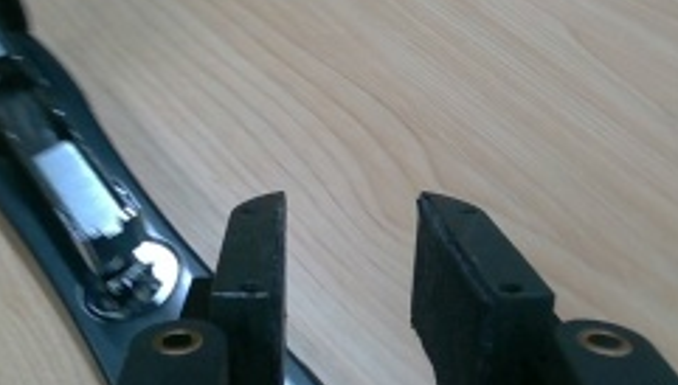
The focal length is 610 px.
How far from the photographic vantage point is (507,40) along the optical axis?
0.27 meters

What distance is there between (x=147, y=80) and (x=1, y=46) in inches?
2.38

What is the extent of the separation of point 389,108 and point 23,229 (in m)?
0.14

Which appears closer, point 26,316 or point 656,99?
point 26,316

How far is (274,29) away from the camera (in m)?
0.26

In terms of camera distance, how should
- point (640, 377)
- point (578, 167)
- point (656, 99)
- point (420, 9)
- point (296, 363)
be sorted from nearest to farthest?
point (640, 377) < point (296, 363) < point (578, 167) < point (656, 99) < point (420, 9)

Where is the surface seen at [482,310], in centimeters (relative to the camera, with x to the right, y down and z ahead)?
(1.7, 1.5, 7.6)

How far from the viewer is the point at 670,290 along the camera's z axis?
20.2cm

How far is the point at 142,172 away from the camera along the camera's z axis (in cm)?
21.6

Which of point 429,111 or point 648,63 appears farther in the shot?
point 648,63

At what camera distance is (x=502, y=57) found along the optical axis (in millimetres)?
262

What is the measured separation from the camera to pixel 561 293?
199mm

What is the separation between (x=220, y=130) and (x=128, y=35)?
0.07 meters

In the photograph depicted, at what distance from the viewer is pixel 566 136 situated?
0.781 ft

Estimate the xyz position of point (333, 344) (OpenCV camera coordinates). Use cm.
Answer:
(-0.2, 4.6, 18.4)

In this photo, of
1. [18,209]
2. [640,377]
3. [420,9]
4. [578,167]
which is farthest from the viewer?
[420,9]

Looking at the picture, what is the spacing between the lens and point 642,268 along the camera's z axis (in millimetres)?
206

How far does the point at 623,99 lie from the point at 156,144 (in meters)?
0.18

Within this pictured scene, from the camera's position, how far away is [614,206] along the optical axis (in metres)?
0.22

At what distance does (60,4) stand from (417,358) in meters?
0.22

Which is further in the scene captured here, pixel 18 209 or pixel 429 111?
pixel 429 111

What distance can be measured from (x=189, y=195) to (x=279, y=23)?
0.10 meters

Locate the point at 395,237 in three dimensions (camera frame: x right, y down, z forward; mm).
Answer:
(19, 15, 207)
